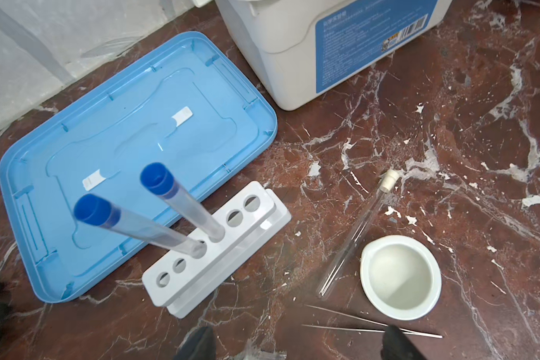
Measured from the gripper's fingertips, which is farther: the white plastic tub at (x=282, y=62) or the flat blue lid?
The flat blue lid.
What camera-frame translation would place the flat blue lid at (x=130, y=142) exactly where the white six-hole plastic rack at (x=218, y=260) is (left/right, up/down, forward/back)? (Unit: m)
Right by 0.155 m / down by 0.127 m / back by 0.108 m.
